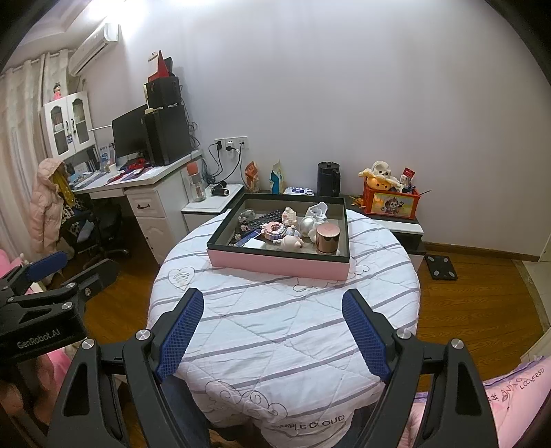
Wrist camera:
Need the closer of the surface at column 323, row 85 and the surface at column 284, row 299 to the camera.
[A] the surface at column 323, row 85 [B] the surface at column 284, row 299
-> [B] the surface at column 284, row 299
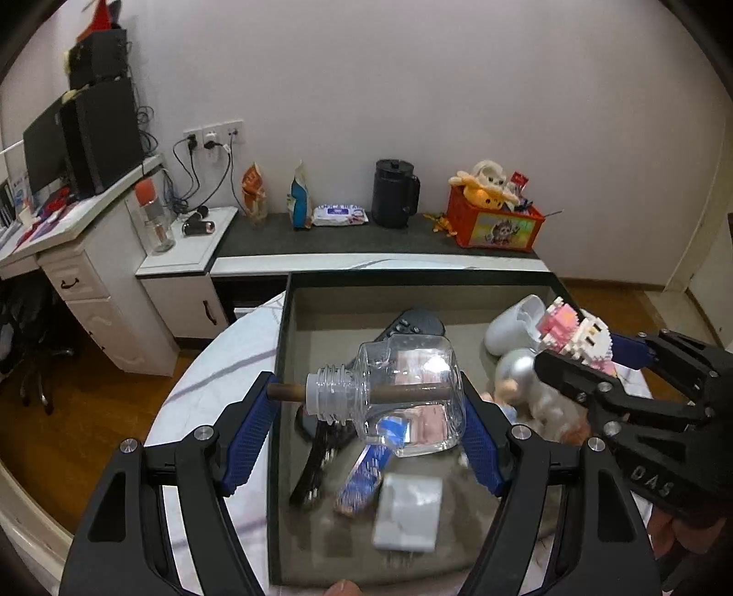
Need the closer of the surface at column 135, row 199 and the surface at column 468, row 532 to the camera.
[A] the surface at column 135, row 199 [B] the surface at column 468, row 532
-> [B] the surface at column 468, row 532
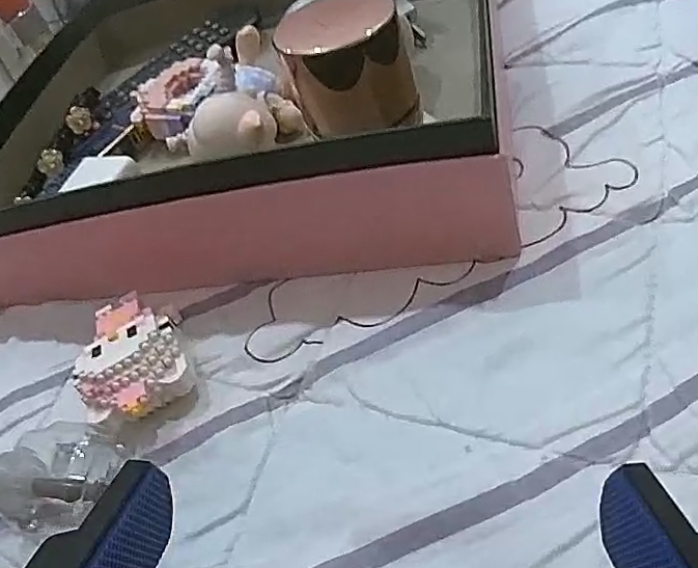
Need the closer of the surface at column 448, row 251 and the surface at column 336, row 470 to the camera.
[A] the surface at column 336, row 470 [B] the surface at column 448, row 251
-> [A] the surface at column 336, row 470
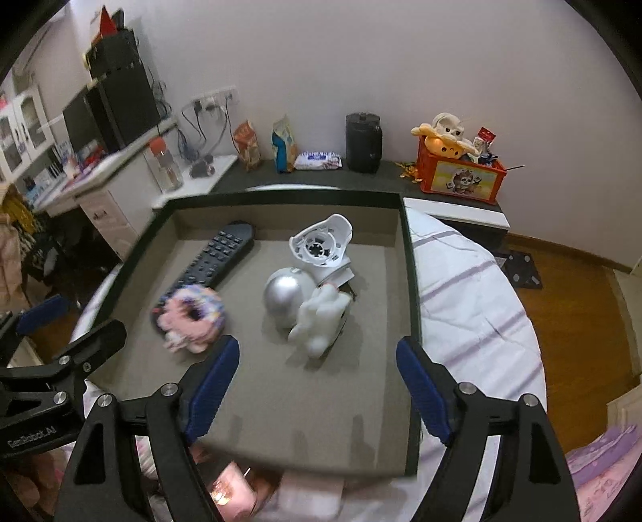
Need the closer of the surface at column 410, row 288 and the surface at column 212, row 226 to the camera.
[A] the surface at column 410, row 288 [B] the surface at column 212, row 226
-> [A] the surface at column 410, row 288
